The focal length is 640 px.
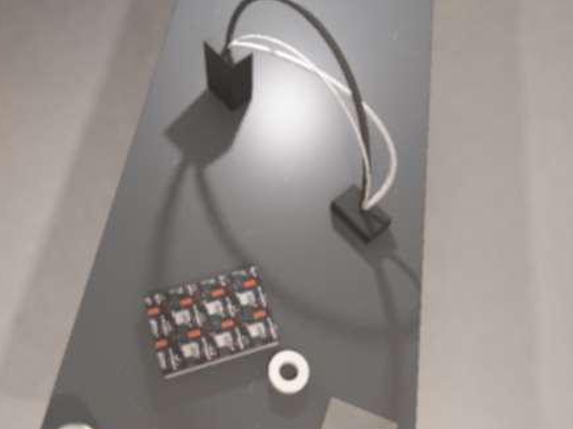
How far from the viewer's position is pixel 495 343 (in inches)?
72.19

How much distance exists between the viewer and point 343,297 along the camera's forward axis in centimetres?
110.4

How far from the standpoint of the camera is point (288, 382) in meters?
1.018

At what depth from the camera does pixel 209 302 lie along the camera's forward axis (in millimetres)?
1058

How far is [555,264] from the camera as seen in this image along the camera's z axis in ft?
6.389

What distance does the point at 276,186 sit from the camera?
46.86 inches

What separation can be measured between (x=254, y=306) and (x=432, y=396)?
0.886 meters

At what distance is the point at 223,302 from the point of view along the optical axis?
3.475ft

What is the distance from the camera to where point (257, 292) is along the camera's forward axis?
3.512 ft

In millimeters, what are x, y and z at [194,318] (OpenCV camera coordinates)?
(-151, 168, 1045)

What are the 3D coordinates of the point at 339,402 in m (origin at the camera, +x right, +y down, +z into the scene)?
(0.080, 0.289, 1.024)

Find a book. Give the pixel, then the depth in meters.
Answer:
[211,322], 1.044 meters
